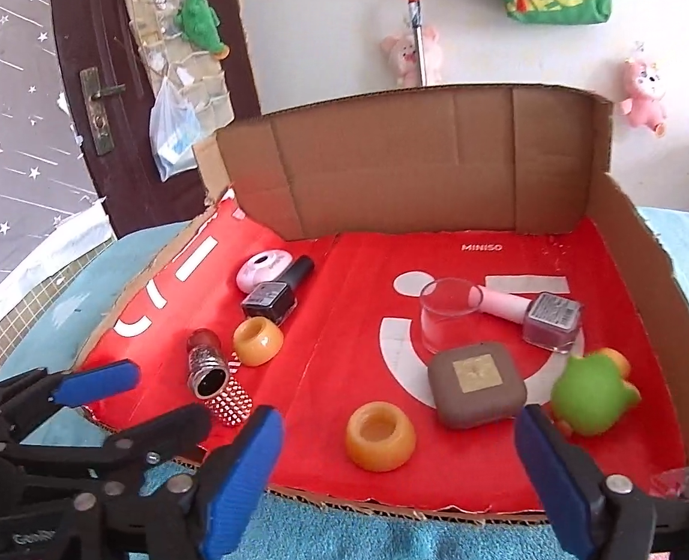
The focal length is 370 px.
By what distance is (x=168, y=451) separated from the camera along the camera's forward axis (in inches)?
4.91

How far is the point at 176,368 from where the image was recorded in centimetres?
25.4

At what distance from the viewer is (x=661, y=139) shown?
2.732 ft

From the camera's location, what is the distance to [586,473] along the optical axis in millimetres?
63

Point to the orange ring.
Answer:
(380, 435)

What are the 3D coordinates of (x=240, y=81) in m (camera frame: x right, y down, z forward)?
(-0.431, -0.782, 1.262)

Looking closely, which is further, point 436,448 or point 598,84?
point 598,84

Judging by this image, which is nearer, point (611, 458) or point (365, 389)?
point (611, 458)

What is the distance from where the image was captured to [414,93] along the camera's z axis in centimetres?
26.9

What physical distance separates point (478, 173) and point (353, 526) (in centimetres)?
27.9

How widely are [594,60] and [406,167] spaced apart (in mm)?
1064

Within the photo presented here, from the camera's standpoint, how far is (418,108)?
276 mm

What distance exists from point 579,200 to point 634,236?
0.110 metres

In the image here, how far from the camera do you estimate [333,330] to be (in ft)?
0.848

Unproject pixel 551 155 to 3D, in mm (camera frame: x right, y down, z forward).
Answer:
(166, -108, 258)

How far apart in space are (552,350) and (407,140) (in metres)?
0.205

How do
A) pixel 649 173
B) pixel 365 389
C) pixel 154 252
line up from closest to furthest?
pixel 365 389, pixel 154 252, pixel 649 173

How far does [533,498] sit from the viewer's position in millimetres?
129
